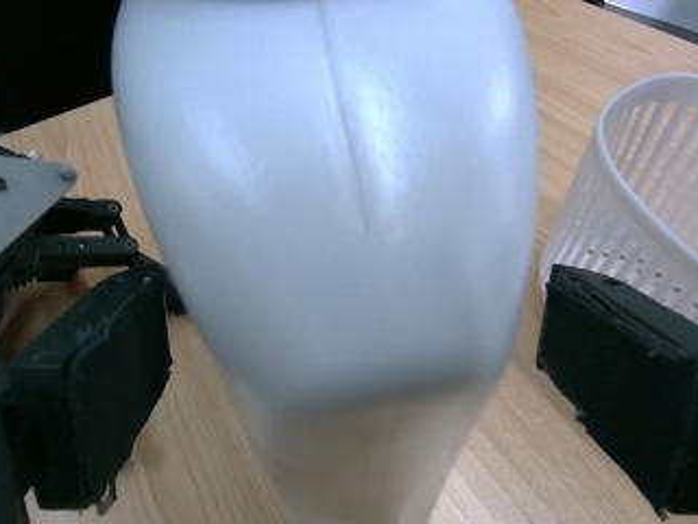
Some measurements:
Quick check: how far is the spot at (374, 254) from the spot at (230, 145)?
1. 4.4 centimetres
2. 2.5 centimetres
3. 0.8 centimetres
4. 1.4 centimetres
2
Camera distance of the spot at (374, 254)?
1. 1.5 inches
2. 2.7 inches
2
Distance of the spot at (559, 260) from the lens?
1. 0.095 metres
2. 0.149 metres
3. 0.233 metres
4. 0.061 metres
3
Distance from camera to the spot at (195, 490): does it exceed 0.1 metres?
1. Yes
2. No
1
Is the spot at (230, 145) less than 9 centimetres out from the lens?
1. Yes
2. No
1
